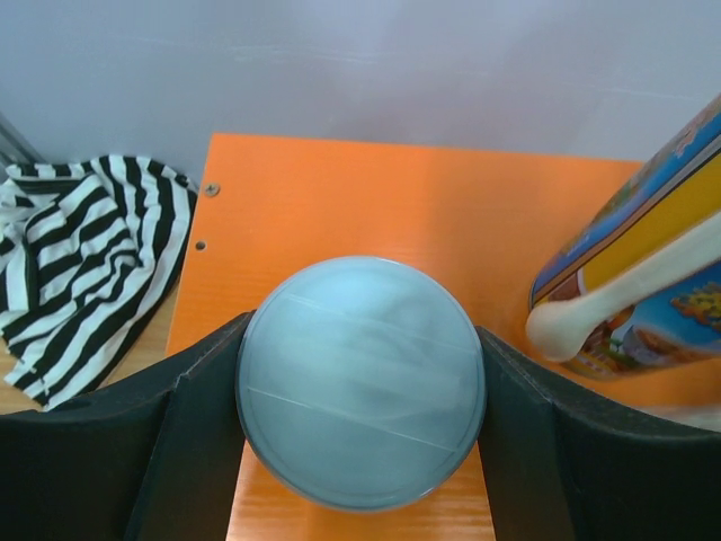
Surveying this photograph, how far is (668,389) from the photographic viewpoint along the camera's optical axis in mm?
202

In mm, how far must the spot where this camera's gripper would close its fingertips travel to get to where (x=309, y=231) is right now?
88

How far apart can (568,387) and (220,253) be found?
17.0 cm

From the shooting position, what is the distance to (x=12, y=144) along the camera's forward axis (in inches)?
21.97

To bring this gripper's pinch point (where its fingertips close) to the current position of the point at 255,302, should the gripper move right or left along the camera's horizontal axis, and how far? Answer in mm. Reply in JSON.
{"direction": "left", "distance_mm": 51}

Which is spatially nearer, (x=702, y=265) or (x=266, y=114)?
(x=702, y=265)

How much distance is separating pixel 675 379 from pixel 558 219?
0.310 feet

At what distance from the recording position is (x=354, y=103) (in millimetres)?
470

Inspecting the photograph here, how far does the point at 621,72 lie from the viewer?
1.348 feet

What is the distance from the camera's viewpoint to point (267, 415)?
0.361 ft

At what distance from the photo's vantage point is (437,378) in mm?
115

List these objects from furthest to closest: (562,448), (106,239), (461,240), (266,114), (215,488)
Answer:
1. (106,239)
2. (266,114)
3. (461,240)
4. (215,488)
5. (562,448)

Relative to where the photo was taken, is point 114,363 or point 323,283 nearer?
point 323,283

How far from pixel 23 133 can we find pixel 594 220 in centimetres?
68.1

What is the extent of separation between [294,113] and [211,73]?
3.67 inches

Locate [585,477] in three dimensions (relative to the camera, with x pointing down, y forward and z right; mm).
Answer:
(32, 68, 34)

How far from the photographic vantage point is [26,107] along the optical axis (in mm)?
517

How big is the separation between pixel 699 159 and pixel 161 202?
59.1 centimetres

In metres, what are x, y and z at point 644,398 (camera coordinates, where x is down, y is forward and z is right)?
(0.057, 0.200, 0.128)

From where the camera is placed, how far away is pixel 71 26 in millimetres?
410

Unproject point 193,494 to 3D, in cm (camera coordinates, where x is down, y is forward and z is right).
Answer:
(4.7, 9.3, -3.7)

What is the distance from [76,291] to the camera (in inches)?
20.89

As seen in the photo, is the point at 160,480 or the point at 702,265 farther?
the point at 702,265

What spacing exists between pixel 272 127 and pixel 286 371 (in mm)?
456

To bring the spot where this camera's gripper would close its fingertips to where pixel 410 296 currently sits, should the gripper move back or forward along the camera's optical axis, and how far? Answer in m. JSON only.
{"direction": "back", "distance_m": 0.025}

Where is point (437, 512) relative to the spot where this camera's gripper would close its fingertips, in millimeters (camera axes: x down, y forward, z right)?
(77, 27, 29)

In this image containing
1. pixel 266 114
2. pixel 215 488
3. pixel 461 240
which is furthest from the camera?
pixel 266 114
